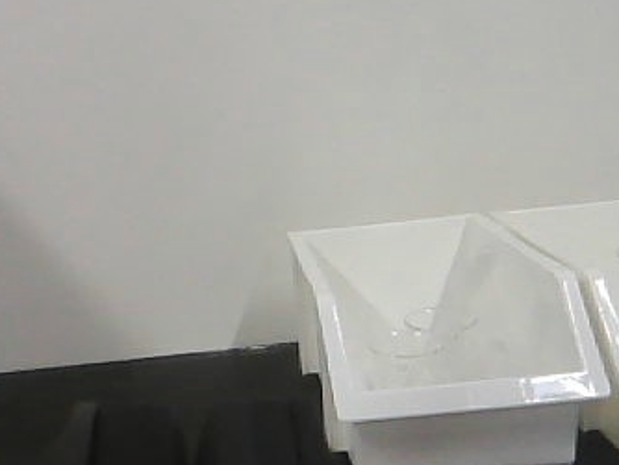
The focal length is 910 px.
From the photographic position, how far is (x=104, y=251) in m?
0.783

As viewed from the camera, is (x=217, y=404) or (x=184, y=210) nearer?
(x=217, y=404)

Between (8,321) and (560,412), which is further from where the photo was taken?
(8,321)

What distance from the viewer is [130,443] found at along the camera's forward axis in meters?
0.100

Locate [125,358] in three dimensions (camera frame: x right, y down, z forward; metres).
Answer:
(-0.163, 0.113, 0.803)

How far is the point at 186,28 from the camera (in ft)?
2.474

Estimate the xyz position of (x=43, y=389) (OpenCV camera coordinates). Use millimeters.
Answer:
(-219, 132, 744)

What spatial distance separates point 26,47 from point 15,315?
0.232m

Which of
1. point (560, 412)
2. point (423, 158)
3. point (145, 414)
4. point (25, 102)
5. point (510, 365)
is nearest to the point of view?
point (145, 414)

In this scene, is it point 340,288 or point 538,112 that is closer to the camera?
point 340,288

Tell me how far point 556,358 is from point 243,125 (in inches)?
12.96

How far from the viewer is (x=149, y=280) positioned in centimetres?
79.3

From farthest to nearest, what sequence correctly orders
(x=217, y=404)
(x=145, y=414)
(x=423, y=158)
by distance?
1. (x=423, y=158)
2. (x=217, y=404)
3. (x=145, y=414)

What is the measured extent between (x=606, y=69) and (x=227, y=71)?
31.4 centimetres

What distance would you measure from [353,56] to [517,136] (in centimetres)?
15.5

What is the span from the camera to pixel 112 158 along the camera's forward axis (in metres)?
0.767

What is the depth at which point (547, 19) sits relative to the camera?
0.791 metres

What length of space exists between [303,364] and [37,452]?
0.226 m

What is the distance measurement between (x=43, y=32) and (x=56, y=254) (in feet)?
0.618

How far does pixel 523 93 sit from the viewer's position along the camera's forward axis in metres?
0.802

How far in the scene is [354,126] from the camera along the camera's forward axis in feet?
2.588

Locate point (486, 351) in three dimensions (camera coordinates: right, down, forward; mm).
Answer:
(116, 80, 639)

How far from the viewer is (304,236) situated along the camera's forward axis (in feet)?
2.426
